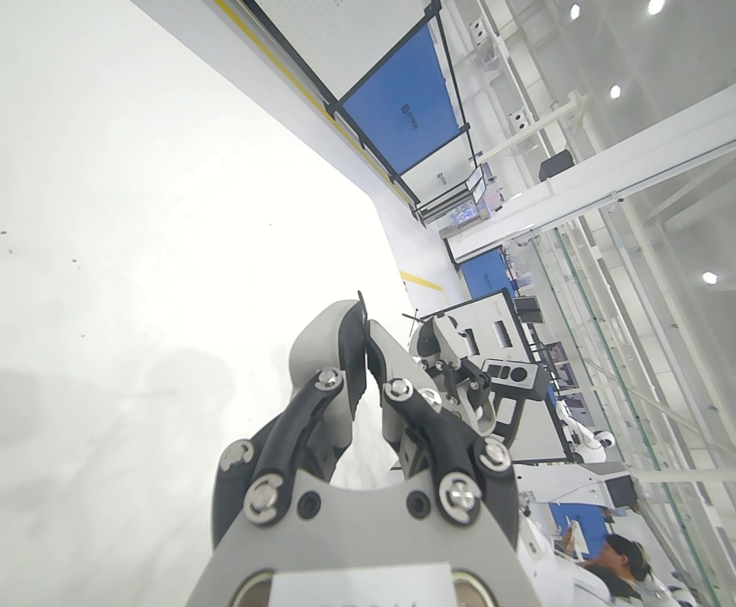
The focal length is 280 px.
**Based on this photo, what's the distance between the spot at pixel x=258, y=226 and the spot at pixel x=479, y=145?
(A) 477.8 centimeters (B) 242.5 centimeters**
(A) 477.8 centimeters

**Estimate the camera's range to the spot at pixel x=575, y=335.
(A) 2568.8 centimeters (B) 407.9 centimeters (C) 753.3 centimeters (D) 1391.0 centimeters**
(B) 407.9 centimeters

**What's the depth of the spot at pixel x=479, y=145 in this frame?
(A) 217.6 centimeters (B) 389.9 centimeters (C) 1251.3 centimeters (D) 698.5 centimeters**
(B) 389.9 centimeters

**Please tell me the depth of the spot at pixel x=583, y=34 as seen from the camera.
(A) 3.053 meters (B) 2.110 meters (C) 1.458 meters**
(A) 3.053 meters

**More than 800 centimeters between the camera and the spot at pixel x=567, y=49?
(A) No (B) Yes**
(A) No

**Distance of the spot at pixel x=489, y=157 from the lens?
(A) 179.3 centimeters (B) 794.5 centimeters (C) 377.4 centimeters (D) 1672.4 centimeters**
(C) 377.4 centimeters

